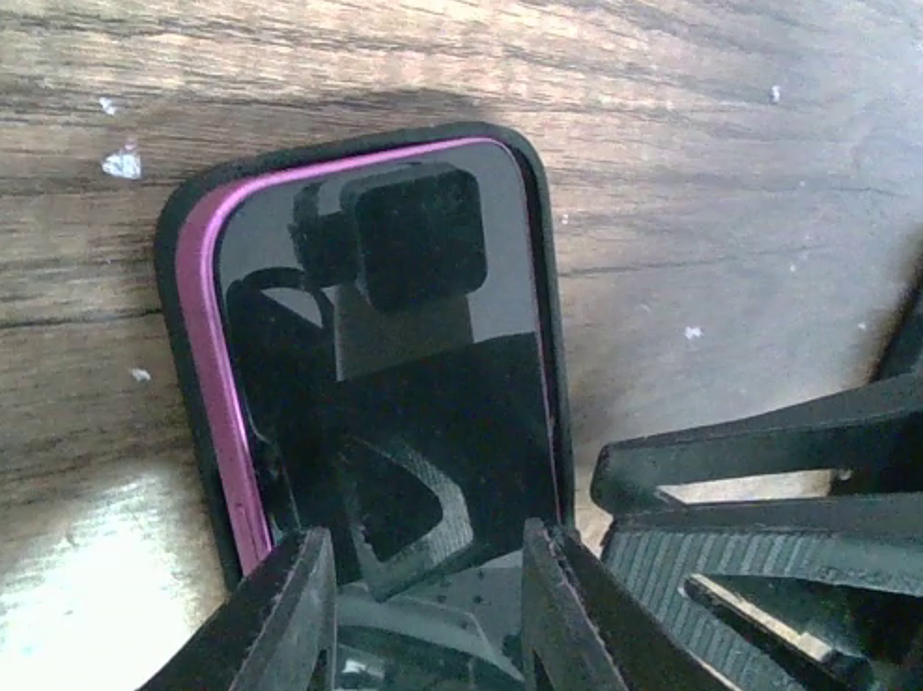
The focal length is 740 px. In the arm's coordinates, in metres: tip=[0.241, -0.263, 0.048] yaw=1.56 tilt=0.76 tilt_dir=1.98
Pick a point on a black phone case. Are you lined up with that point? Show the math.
Black phone case: at (195, 187)
Spot straight below the gripper: (314, 505)
Gap right in the picture ≈ -0.016 m
Gap up in the picture ≈ 0.050 m
Picture right, in the arm's axes = (cos(yaw), sin(yaw)) = (cos(1.56), sin(1.56)) = (0.011, 1.000)
Picture up, in the arm's axes = (-sin(yaw), cos(yaw)) = (-1.000, 0.011)
Move = gap right × picture right + gap up × picture up = -0.016 × (0.011, 1.000) + 0.050 × (-1.000, 0.011) = (-0.050, -0.015) m
Target = tip + move = (0.241, -0.263) + (-0.050, -0.015) = (0.191, -0.278) m
Length of the move = √((-0.050)² + (-0.015)²) = 0.052 m
Lined up (within 0.02 m)? 0.052 ≥ 0.02, so no
